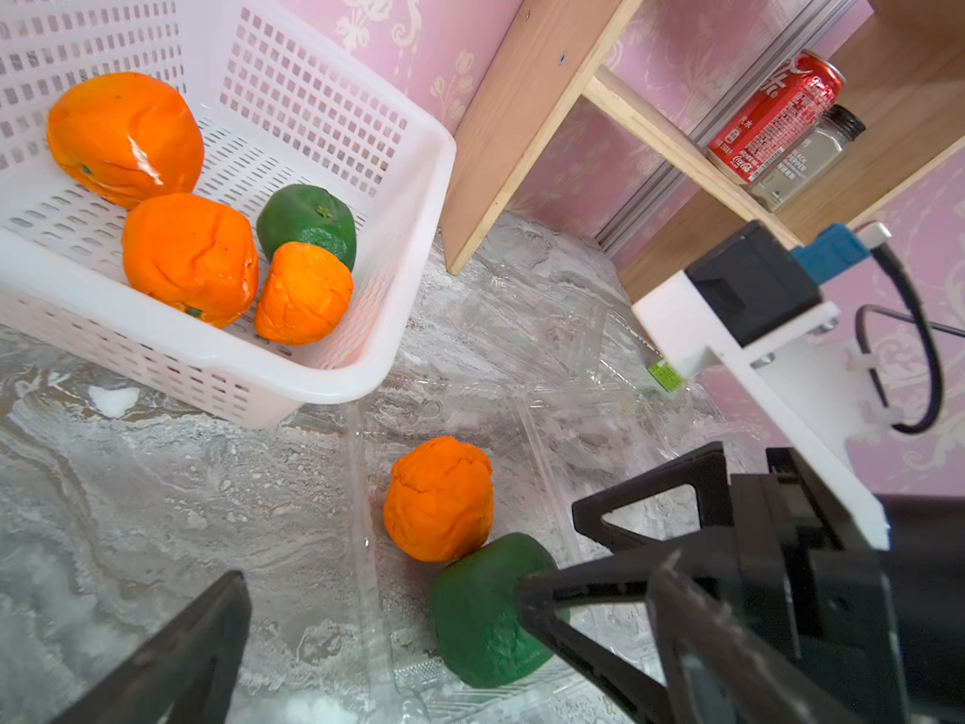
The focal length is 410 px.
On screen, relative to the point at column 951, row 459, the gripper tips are lower.
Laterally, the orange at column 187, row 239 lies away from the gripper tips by 14 cm left.
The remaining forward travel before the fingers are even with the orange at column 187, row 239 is 15 cm.
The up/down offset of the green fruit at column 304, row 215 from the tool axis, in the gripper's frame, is 4 cm up.
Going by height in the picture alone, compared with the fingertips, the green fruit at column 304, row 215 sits higher.
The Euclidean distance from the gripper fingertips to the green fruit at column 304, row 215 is 26 cm.
